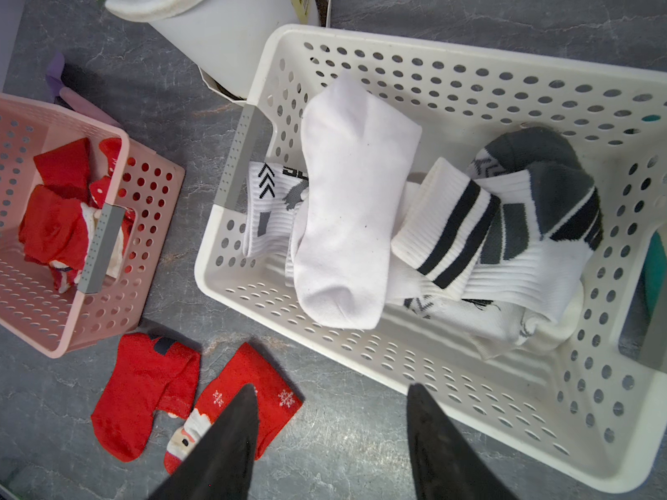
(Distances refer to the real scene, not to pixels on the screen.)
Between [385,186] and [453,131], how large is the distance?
10.4 cm

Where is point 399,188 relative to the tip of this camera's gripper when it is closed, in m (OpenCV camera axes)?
(0.047, -0.089, 0.102)

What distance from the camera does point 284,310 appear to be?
0.768ft

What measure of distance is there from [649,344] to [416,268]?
0.123 meters

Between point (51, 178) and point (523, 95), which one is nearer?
point (523, 95)

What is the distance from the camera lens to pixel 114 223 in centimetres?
25.7

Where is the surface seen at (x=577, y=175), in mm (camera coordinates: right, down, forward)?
(158, -45, 182)

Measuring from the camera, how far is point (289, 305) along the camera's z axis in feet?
0.808

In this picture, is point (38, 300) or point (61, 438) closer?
point (38, 300)

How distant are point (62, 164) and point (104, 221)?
0.206m

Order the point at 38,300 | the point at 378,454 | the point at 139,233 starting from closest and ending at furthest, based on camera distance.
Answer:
the point at 378,454
the point at 139,233
the point at 38,300

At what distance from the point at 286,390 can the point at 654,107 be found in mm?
331

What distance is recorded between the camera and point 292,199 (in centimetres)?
26.9

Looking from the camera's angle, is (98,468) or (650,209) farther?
(98,468)

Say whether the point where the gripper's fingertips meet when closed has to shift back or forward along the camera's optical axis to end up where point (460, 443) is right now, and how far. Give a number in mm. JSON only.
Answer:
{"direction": "back", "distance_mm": 24}

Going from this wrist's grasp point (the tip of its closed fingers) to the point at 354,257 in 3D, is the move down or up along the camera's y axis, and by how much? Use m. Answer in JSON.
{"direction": "up", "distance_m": 0.044}

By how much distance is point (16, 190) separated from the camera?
15.07 inches

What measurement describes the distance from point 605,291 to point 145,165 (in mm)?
400

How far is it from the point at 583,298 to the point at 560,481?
0.133 meters

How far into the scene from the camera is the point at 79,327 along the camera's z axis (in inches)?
10.11

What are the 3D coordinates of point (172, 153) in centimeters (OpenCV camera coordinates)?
(-19.8, -11.1, 33.8)

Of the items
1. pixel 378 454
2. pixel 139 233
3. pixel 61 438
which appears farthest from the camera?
pixel 61 438

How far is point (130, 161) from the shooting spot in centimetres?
26.3

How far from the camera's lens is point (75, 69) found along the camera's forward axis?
0.393 metres

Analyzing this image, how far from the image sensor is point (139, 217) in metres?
0.287

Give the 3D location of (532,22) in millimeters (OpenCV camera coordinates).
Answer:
(176, -188, 245)

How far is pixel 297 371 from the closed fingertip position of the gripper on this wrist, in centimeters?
19.8
